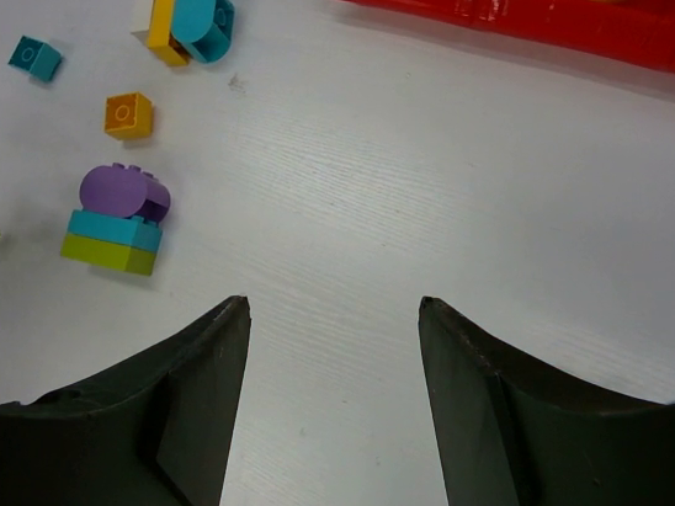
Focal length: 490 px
The real-world distance between point (72,304) and point (265,80) is approximately 242 mm.
The camera sees point (249,366) at a depth of 348 mm.
The photo places point (72,304) at a depth of 395 mm.
Judging by eye, point (647,227) is 298 mm from the camera.
The direct distance between point (647,227) and point (249,366) works out to 276 mm.
Point (137,122) lies at roughly 387 mm from the camera.
